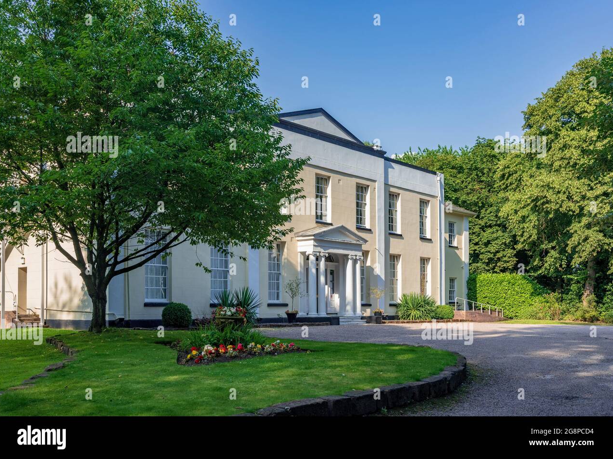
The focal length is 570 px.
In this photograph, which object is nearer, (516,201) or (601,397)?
(601,397)

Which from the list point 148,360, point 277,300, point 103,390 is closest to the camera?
point 103,390

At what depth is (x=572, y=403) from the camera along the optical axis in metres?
7.78

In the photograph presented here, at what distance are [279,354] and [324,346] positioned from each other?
231 centimetres

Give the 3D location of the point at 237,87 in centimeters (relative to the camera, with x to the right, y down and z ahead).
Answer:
(-183, -379, 1514)

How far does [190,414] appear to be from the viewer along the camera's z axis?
6.14 metres

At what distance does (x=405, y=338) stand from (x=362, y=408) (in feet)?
35.6

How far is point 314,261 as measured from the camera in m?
25.7

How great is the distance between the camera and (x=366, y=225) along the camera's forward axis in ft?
99.5

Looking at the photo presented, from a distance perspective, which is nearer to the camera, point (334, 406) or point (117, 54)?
point (334, 406)

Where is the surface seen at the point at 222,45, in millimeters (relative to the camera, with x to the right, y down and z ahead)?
(-2260, -4933, 15293)

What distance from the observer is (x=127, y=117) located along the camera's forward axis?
1266 centimetres

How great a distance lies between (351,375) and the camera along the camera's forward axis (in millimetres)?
8571

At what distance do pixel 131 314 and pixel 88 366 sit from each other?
35.9ft

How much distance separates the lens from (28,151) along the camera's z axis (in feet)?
44.2

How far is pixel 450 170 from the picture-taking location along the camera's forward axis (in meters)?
49.6

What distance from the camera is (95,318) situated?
15.4 meters

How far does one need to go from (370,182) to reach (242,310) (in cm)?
1874

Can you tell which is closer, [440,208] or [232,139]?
[232,139]

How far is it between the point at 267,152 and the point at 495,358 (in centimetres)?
722

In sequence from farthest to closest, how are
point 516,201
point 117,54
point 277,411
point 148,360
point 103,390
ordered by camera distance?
point 516,201
point 117,54
point 148,360
point 103,390
point 277,411

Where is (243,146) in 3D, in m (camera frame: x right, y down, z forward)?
(-1.52, -2.00, 13.75)

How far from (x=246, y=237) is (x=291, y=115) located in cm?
1337
